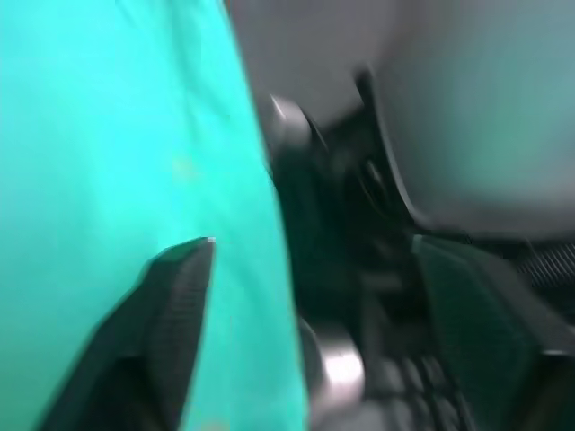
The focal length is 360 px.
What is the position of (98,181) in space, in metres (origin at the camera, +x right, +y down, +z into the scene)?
(-0.073, -0.014, 0.135)

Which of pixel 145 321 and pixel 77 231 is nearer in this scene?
pixel 145 321

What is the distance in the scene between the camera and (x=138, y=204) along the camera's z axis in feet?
0.47

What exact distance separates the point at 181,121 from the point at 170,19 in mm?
63

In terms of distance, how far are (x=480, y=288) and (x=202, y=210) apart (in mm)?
123

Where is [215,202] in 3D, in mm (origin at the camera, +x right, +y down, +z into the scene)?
(-35, -7, 171)

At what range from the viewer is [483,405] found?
0.246 feet

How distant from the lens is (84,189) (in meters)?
0.13

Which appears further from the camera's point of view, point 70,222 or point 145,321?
point 70,222

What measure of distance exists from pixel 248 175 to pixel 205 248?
0.09 m

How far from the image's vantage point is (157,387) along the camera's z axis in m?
0.07

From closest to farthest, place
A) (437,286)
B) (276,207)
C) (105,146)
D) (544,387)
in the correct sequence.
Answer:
(544,387)
(437,286)
(105,146)
(276,207)

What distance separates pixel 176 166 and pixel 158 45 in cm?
6.9

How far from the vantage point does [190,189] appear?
6.49 inches

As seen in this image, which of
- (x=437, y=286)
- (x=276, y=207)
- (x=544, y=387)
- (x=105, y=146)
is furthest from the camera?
(x=276, y=207)

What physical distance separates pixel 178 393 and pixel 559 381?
0.07 meters

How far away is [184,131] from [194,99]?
0.02 metres

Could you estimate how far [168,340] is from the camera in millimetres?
71

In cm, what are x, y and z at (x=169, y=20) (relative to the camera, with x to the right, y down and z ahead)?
(-6.3, -10.6, 18.8)

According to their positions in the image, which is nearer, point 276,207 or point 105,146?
point 105,146

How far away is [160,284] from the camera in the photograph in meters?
0.07

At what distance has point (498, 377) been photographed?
0.07 meters

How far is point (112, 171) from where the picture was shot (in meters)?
0.14
